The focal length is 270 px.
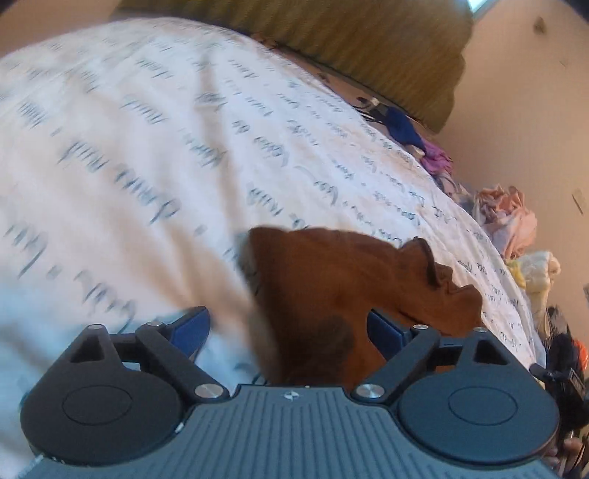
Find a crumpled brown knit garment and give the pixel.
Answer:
(331, 287)

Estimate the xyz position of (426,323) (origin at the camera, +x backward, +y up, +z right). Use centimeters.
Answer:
(-24.6, -7.8, 13.7)

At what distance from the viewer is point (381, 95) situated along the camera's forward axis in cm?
119.8

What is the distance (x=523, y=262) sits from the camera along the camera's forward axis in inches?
27.35

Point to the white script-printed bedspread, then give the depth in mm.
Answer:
[147, 147], 160 mm

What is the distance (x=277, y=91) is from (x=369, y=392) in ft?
1.177

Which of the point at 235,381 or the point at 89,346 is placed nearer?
the point at 89,346

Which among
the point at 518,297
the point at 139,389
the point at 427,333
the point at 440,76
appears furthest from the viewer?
the point at 440,76

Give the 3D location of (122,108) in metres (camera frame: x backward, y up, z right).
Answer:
(-0.161, 0.105, -0.128)

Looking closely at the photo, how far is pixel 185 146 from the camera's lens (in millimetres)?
182

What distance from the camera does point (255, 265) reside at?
170 millimetres

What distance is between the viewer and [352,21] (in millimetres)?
740

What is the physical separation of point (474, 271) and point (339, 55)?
3.065ft

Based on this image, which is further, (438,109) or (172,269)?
(438,109)

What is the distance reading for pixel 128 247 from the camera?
0.126m

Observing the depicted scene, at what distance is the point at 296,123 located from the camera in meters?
0.302

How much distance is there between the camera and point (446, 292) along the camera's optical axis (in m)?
0.307

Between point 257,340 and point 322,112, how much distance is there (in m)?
0.330

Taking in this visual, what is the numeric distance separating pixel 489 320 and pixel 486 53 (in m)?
1.870
